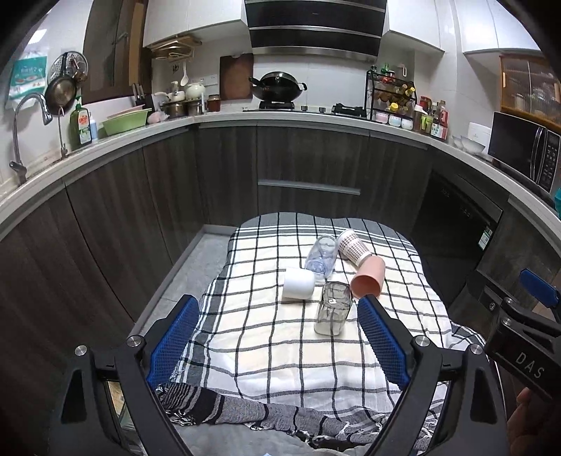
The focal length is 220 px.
Where in the image can you see a white cup? -> [298, 283]
Where in the image can you see a checked cloth? -> [266, 336]
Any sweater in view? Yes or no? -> no
Give me the range from the camera to the pink cup at [368, 280]. Reply in plain English. -> Depth: 0.456 metres.
Give a pixel on the patterned paper cup, and its distance along the optical axis in meters. -> [352, 246], 0.545 metres
